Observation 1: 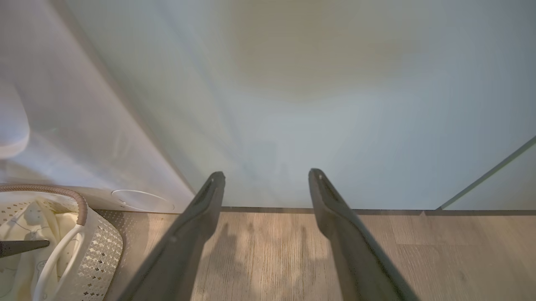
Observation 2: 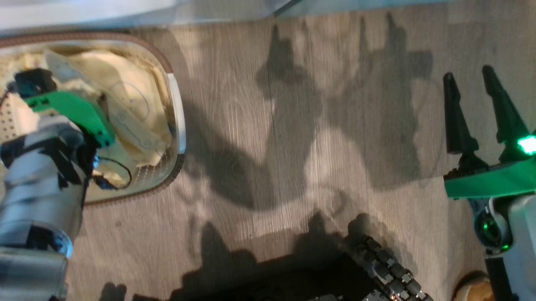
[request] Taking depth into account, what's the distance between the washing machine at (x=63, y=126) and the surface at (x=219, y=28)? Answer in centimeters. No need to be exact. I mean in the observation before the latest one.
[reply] That's roughly 21 cm.
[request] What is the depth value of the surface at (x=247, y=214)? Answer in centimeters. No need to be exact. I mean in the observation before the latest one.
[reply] Around 45 cm.
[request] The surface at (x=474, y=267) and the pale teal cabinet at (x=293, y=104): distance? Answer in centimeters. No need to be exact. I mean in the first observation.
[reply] Close to 50 cm.
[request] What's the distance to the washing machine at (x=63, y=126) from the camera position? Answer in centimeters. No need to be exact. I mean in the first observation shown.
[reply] 21 cm, roughly.
